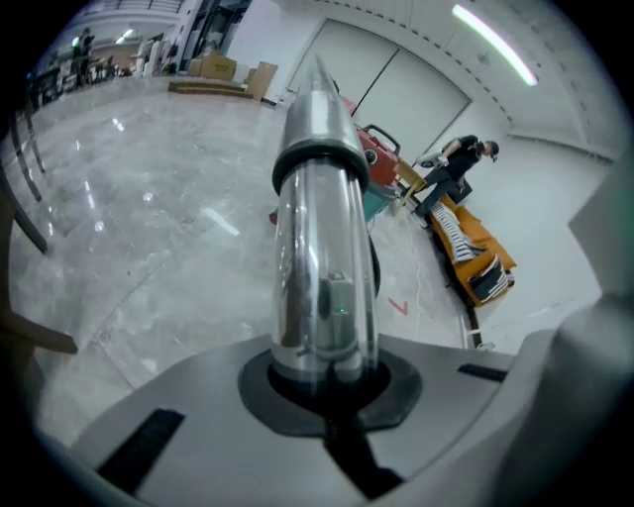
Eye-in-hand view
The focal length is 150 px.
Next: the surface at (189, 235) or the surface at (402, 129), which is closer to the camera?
the surface at (189, 235)
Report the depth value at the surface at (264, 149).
0.934 m
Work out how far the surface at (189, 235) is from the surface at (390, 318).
0.815 m
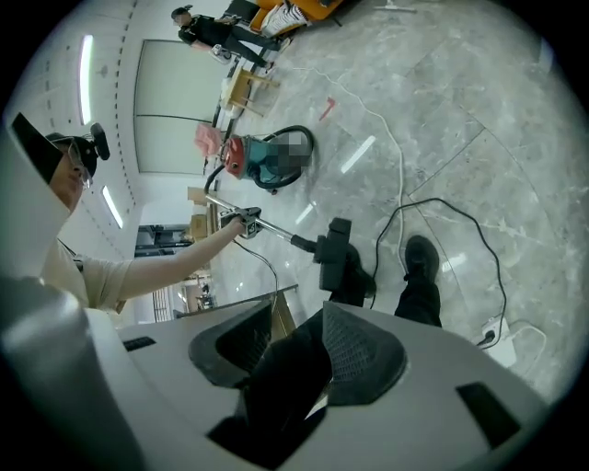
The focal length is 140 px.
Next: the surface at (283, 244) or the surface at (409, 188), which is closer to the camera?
the surface at (409, 188)
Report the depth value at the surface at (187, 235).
4.931 m
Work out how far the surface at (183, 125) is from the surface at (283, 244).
3.930 m
